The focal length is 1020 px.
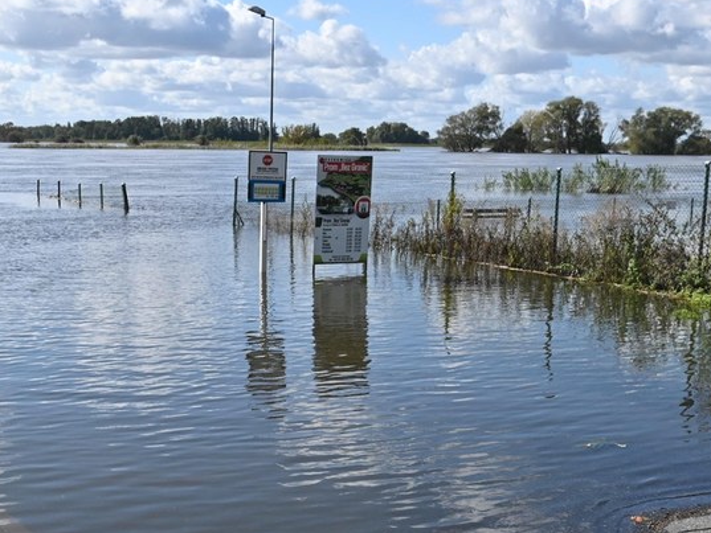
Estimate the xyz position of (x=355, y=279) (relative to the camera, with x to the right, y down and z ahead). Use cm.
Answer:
(-1, 27, 2018)

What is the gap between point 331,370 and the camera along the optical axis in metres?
11.9

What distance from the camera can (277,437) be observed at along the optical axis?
896 cm

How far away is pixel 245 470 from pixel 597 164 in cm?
3016

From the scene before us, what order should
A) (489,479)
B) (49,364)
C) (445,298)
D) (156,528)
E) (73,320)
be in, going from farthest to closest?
(445,298) → (73,320) → (49,364) → (489,479) → (156,528)

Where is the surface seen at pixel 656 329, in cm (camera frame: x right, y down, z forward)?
(434, 93, 1489)

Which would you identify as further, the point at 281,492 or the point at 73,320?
the point at 73,320

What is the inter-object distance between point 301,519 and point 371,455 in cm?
164

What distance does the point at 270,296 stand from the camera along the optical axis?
17865mm

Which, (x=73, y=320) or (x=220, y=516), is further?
(x=73, y=320)

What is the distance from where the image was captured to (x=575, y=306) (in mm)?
17186

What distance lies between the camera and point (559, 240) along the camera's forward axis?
21804mm

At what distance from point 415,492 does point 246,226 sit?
26593 mm

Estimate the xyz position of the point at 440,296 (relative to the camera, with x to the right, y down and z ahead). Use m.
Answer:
(1.50, 0.55, 18.20)

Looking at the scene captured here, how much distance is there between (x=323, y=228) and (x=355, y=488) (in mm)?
12582

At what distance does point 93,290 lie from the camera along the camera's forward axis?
61.2 feet

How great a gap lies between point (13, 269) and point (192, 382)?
12.4m

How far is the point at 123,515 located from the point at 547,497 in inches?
120

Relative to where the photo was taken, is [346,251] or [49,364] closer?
[49,364]

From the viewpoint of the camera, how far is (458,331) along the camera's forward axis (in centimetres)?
1462

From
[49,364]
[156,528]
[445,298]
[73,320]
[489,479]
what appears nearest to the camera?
[156,528]

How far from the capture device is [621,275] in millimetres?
19526

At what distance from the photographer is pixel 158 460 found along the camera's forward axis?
26.7ft
